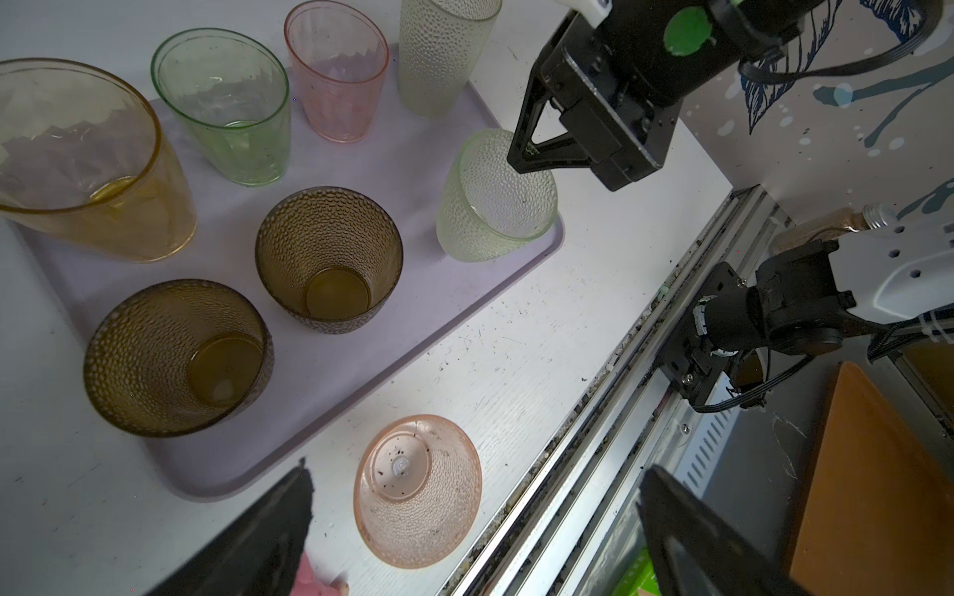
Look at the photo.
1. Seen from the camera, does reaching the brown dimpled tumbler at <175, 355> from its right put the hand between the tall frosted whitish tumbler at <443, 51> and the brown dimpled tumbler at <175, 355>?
Yes
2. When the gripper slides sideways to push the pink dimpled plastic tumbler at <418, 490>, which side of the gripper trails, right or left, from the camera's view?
Right
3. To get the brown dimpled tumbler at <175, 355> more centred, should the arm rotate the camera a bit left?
Yes
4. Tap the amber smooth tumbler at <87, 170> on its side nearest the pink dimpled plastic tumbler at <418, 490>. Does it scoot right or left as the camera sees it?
Left
